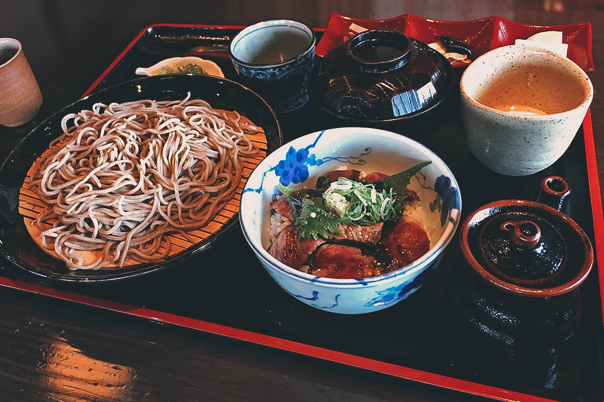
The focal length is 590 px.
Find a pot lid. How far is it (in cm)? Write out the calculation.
Pixel: (381, 76)
Opposite edges: (311, 82), (452, 72)
Size in pixels = √((452 - 311)² + (82 - 72)²) = 141 px
Real size ≈ 10.8 cm
Distance = focal length × real size / size in pixels = 590 × 10.8 / 141 = 45.2 cm
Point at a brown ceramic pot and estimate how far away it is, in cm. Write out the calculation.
Pixel: (524, 269)
Opposite edges: (511, 346), (544, 179)
Size in pixels = √((544 - 511)² + (346 - 179)²) = 170 px
Real size ≈ 10.3 cm
Distance = focal length × real size / size in pixels = 590 × 10.3 / 170 = 35.7 cm
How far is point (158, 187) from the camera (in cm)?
47.6
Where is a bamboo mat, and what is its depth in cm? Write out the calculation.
Pixel: (176, 239)
Opposite edges: (27, 230), (239, 195)
Size in pixels = √((239 - 27)² + (230 - 195)²) = 215 px
Real size ≈ 17.1 cm
Distance = focal length × real size / size in pixels = 590 × 17.1 / 215 = 46.9 cm
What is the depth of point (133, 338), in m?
0.411
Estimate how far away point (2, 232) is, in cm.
45.0
